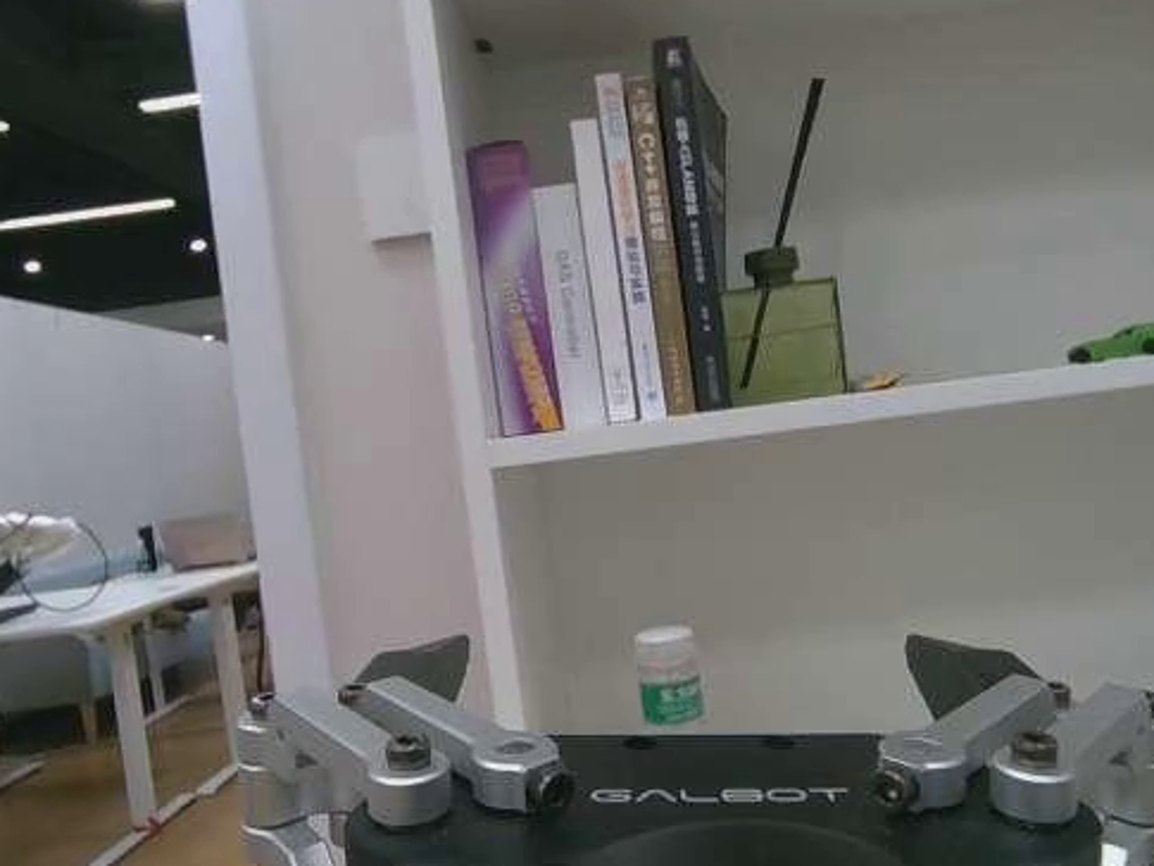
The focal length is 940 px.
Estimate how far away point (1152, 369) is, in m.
0.583
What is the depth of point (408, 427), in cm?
84.3
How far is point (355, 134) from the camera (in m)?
0.839
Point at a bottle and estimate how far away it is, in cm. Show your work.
Pixel: (667, 650)
Opposite edges: (641, 680), (700, 673)
Span in the image = sqrt((700 - 641)^2 + (680 - 673)^2) = 59 px
True span: about 3.9 cm
Distance from the camera = focal length * true span / span in the image = 940 * 3.9 / 59 = 62.1 cm
